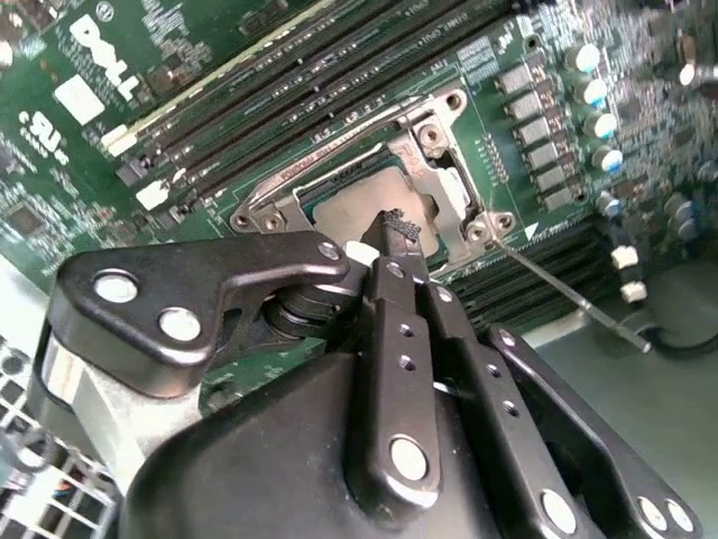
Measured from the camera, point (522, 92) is 158 millimeters away.
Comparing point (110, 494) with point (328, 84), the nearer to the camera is point (328, 84).
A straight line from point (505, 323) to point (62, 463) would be 240 millimeters long.
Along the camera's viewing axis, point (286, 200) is 171 millimeters out.
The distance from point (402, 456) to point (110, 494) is 256 millimeters.
